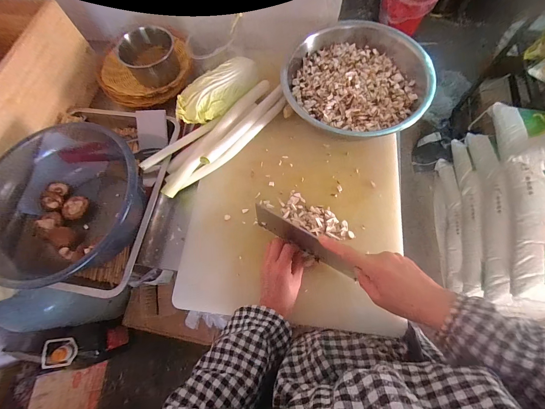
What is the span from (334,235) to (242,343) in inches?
9.78

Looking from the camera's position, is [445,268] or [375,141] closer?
[375,141]

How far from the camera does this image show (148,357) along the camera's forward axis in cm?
120.8

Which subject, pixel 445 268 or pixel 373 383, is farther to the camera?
pixel 445 268

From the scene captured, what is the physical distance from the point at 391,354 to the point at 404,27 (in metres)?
2.14

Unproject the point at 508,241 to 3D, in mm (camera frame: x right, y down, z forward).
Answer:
(845, 132, 922)

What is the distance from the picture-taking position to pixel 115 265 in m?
0.50

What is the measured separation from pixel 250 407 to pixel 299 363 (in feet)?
0.26

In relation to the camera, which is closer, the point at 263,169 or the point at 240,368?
the point at 240,368

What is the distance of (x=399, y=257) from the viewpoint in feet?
1.15

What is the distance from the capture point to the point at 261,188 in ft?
1.78

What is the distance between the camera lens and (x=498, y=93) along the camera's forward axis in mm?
1364

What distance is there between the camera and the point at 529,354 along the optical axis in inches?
9.71

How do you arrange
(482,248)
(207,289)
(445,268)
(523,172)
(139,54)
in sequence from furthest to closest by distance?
(445,268)
(482,248)
(523,172)
(139,54)
(207,289)

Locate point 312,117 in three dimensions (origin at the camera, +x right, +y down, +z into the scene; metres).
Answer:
(0.078, -0.171, 0.505)

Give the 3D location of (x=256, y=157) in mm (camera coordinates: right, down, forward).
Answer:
(-36, -104, 568)

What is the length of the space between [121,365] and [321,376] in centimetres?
125.4

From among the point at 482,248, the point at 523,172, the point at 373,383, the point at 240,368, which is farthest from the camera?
the point at 482,248

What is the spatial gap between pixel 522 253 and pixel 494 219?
0.20m

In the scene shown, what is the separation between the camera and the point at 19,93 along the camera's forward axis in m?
0.52

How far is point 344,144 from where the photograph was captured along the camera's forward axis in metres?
0.57

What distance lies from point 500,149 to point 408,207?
44.2cm

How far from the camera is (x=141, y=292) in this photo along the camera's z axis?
3.084 feet
